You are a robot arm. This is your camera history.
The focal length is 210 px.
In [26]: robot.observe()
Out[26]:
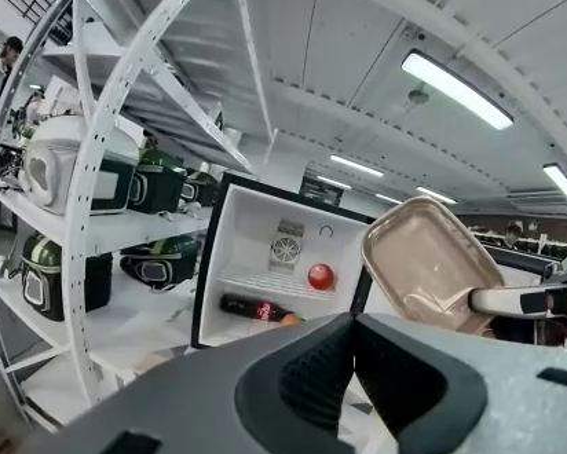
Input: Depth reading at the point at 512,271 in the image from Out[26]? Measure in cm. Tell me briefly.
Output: 21.4cm, roughly.
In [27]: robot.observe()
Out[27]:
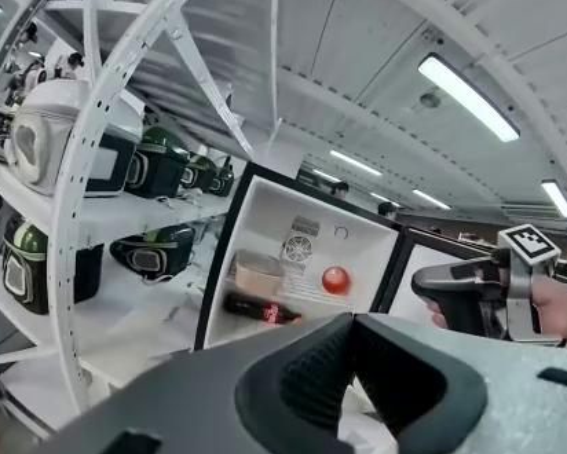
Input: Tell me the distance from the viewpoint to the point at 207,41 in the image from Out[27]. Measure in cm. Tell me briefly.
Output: Depth: 95.2cm.
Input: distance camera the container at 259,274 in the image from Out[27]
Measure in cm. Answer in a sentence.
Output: The depth is 46.1cm.
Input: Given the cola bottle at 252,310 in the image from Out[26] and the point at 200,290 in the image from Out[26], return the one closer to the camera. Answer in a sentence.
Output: The point at 200,290 in the image from Out[26] is nearer.
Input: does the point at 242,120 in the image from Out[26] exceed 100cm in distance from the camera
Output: yes
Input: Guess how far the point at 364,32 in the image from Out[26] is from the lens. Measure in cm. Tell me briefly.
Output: 128.7cm.
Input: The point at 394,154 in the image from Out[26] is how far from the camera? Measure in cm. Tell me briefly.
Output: Estimated at 335.5cm.
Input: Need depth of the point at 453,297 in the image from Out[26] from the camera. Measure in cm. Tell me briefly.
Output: Estimated at 16.9cm.
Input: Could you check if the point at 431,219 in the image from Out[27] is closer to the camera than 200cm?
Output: no
